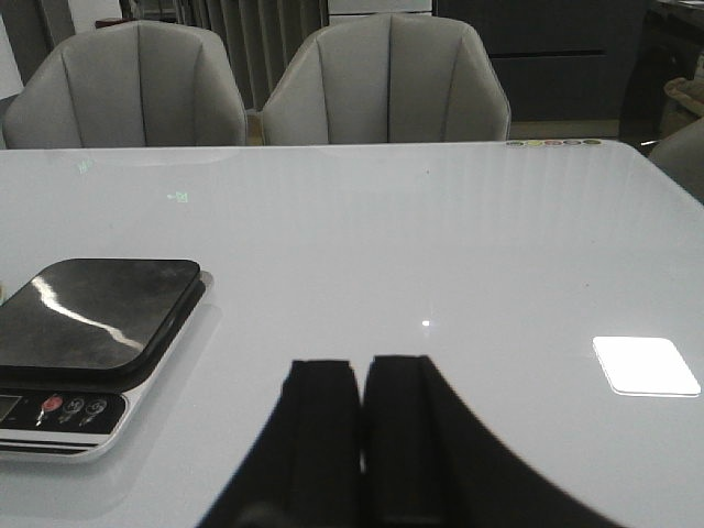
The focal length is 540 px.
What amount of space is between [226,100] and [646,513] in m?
0.980

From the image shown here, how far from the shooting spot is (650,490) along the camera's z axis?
293 mm

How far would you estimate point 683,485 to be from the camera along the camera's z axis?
29.4cm

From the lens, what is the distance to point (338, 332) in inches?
16.85

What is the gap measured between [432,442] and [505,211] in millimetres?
556

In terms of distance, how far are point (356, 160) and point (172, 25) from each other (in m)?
0.628

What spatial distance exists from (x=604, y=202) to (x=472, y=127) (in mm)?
444

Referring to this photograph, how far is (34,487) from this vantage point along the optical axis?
0.312m

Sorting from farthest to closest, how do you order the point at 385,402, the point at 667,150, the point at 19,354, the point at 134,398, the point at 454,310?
the point at 667,150
the point at 454,310
the point at 19,354
the point at 134,398
the point at 385,402

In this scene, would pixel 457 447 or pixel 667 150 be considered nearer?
pixel 457 447

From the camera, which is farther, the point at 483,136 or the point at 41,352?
the point at 483,136

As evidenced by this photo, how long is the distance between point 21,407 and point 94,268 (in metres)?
0.150

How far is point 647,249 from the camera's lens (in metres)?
0.522

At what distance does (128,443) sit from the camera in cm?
33.6

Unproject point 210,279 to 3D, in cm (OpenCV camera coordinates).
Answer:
(-12.5, 2.6, 49.1)

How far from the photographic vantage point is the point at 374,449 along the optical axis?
8.7 centimetres

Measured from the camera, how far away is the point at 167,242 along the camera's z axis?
58.5 cm

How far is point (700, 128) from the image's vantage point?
27.75 inches

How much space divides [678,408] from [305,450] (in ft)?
1.125

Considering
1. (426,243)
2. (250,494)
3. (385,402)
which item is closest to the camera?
(250,494)

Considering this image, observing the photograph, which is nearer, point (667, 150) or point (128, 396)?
point (128, 396)

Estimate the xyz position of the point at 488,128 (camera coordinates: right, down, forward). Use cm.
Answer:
(25.6, -22.5, 99.4)

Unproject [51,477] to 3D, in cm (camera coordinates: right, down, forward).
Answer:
(-17.3, 13.2, 31.7)
